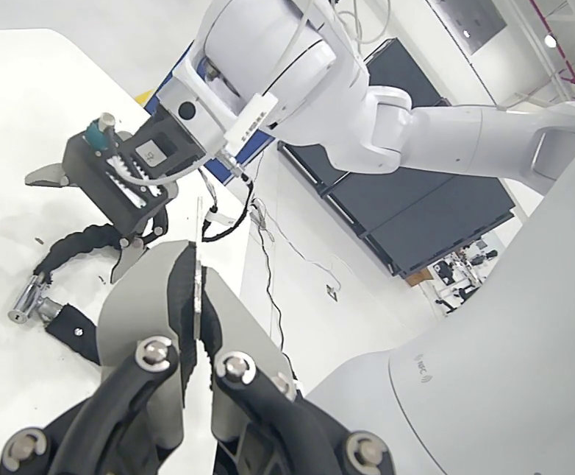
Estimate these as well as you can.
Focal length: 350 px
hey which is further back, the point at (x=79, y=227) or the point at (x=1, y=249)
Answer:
the point at (x=79, y=227)
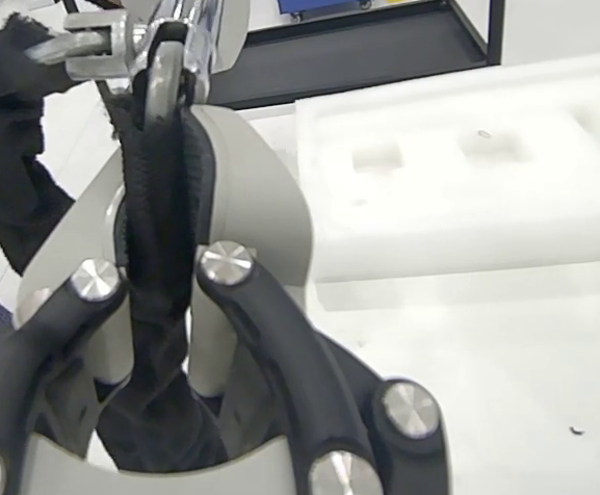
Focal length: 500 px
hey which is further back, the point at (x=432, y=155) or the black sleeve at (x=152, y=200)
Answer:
the point at (x=432, y=155)
